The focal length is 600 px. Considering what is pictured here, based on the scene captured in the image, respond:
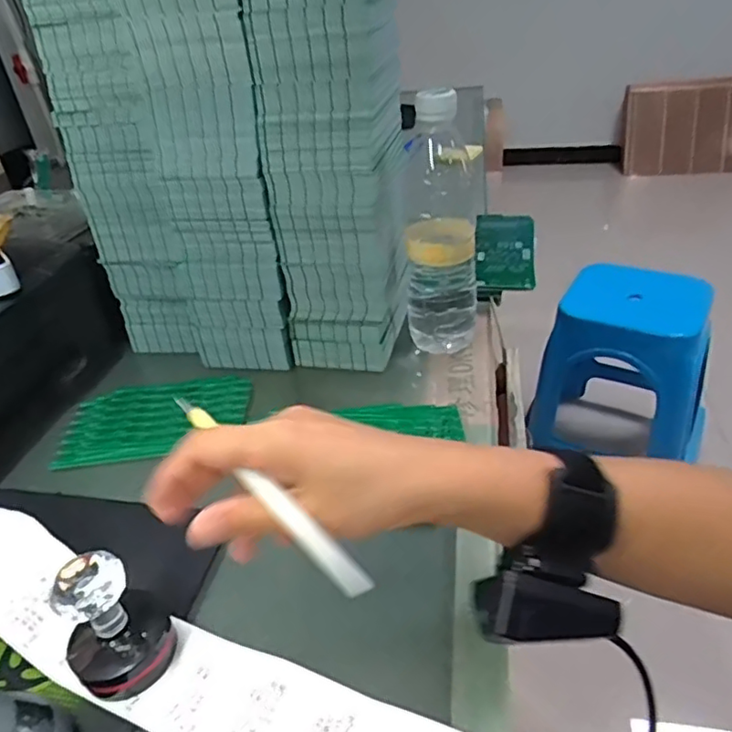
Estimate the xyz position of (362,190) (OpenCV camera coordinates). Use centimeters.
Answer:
(-0.2, -13.5, 45.8)

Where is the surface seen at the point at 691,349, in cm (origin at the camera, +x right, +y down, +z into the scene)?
(59.8, -3.1, 109.6)

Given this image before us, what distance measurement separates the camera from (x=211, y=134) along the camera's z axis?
458 millimetres

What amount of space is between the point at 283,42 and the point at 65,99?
20.1 cm

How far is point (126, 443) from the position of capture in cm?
50.2

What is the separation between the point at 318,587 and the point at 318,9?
0.387 metres

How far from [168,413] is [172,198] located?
18.3 cm

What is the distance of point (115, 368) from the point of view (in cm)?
62.0

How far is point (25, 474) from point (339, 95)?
38.1 centimetres

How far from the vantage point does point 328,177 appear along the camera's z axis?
0.460 metres

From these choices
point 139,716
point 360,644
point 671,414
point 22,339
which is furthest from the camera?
point 671,414

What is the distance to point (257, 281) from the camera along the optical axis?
52.6 centimetres

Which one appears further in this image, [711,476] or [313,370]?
[313,370]

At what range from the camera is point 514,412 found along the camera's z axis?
58.1 centimetres

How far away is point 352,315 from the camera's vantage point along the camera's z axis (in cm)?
53.6

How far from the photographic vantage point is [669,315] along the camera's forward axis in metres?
1.154

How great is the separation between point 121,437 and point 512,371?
388 millimetres

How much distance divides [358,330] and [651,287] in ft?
3.006

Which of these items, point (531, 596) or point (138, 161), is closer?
point (531, 596)

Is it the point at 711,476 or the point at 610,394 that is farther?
the point at 610,394

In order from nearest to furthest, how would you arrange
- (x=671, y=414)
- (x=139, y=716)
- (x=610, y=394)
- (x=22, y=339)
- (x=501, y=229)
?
(x=139, y=716), (x=22, y=339), (x=501, y=229), (x=671, y=414), (x=610, y=394)

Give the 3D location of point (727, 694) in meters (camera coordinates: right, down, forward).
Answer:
(0.564, 0.511, 0.929)

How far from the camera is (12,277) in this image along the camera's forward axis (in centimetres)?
46.8
